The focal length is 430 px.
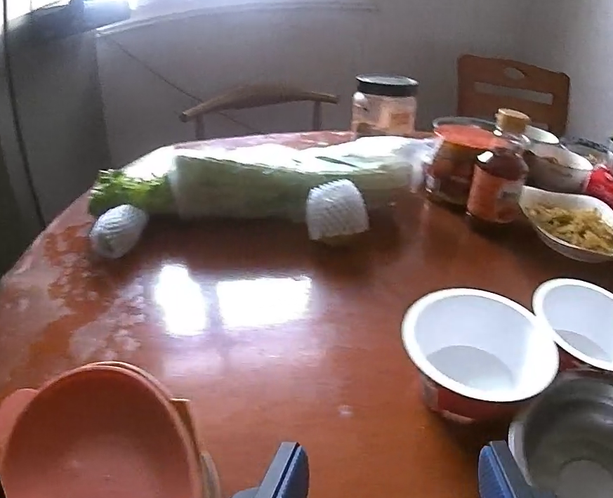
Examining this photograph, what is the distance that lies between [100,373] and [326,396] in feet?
0.536

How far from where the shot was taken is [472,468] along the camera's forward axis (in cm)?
23.9

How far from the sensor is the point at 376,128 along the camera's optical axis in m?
0.644

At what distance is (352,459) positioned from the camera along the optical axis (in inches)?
9.96

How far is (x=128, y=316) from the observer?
384 mm

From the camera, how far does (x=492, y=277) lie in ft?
1.372

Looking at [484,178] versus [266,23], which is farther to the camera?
[266,23]

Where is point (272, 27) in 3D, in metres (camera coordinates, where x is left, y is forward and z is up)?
(0.145, 1.293, 0.733)

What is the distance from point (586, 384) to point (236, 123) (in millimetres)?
1337

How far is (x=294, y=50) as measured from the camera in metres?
1.339

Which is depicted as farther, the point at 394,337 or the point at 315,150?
the point at 315,150

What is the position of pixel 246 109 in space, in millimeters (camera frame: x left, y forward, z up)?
(210, 1378, 463)

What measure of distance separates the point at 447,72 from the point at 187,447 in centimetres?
150.9

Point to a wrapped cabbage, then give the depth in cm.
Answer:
[275, 180], 47.0 cm

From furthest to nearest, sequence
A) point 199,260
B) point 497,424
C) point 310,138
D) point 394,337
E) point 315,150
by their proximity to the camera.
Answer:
point 310,138, point 315,150, point 199,260, point 394,337, point 497,424

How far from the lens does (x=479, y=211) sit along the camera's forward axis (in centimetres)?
48.2

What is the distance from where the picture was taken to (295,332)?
0.357 metres

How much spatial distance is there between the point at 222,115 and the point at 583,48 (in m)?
1.200

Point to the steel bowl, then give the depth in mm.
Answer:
(605, 468), 219 mm

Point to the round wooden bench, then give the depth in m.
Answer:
(275, 342), 0.348 m
